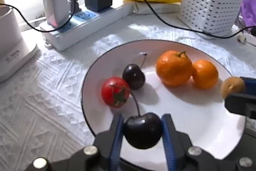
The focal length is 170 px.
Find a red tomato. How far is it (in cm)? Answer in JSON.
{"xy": [115, 91], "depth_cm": 15.7}
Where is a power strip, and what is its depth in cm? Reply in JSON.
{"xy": [87, 23], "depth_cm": 25.6}
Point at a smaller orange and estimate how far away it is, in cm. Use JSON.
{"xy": [205, 74], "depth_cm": 18.8}
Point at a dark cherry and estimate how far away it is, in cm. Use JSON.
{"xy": [142, 133], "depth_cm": 10.7}
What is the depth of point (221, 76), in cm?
20.1
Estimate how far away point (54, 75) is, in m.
0.205
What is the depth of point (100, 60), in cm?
19.1
